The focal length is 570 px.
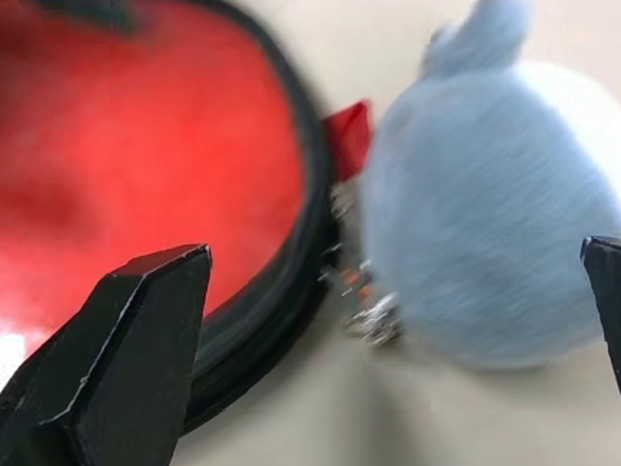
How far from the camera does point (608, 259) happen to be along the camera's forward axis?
94 millimetres

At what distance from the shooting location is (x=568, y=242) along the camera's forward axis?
11.5 centimetres

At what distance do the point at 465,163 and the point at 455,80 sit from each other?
0.024 metres

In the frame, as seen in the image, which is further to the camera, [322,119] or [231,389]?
[322,119]

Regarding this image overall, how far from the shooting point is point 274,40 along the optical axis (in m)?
0.201

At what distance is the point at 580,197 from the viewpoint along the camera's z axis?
115mm

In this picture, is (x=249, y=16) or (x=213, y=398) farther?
(x=249, y=16)

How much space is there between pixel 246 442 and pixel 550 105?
10.7cm

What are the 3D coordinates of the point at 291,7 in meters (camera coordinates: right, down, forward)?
(-0.007, -0.087, 0.216)

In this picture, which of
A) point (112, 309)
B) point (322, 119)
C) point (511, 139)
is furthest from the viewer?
point (322, 119)

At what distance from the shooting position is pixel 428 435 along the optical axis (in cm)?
14.5

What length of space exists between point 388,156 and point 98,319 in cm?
8.6

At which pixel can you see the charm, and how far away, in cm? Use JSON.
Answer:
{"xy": [511, 220], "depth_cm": 11.8}

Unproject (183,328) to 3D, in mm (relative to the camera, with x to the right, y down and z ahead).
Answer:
(-19, 15, 90)

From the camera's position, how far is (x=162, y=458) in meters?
0.079

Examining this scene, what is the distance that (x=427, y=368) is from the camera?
0.152 m

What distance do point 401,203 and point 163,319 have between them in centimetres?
7.0

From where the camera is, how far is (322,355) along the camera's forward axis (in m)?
0.156
